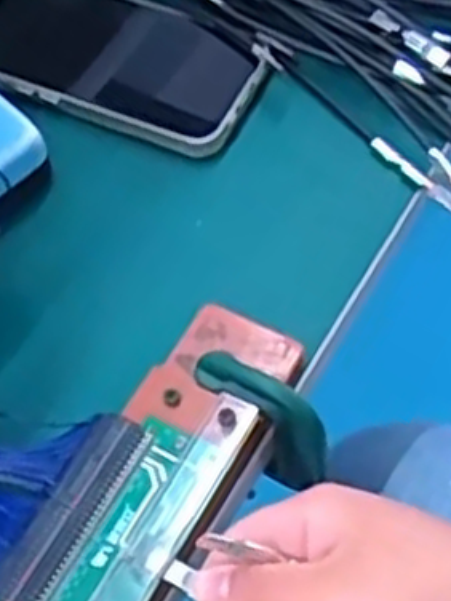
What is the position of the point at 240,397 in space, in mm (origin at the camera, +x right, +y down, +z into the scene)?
(6, 38, 420)

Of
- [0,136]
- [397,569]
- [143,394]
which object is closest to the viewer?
[397,569]

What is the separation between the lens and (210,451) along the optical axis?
0.410 metres

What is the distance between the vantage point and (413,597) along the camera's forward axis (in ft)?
1.122

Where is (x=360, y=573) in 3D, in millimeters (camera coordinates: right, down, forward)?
(45, 90, 348)

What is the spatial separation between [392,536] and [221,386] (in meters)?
0.098

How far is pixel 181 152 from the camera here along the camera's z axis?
0.512 metres

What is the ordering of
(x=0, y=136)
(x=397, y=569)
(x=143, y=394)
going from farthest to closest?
(x=0, y=136) > (x=143, y=394) > (x=397, y=569)

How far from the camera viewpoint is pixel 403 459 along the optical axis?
0.538 metres

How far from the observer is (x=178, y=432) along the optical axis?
0.416 m

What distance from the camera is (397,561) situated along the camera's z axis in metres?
0.350

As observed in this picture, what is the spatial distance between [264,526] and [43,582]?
0.083 m

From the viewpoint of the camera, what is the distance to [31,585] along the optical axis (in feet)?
1.268

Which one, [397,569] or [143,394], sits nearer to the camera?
[397,569]

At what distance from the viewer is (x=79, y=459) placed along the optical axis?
409 mm

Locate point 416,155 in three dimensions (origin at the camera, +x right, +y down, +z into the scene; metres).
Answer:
(0.088, -0.066, 0.487)

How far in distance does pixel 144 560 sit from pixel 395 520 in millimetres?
93

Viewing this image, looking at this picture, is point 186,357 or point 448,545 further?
point 186,357

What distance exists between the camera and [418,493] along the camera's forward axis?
528 millimetres

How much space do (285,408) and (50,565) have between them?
106mm

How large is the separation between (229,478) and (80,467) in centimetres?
5.7

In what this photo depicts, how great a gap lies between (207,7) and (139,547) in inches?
11.03

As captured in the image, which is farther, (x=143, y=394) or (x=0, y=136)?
(x=0, y=136)
